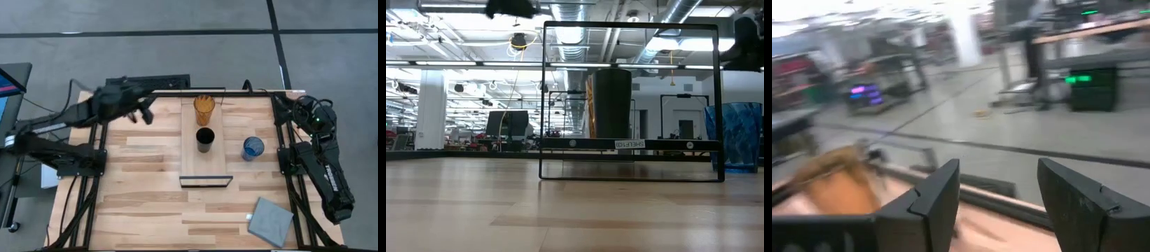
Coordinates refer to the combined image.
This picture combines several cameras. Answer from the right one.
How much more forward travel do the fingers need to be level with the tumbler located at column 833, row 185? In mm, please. 148mm
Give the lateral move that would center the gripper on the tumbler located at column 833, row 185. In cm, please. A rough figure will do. Left by 20cm
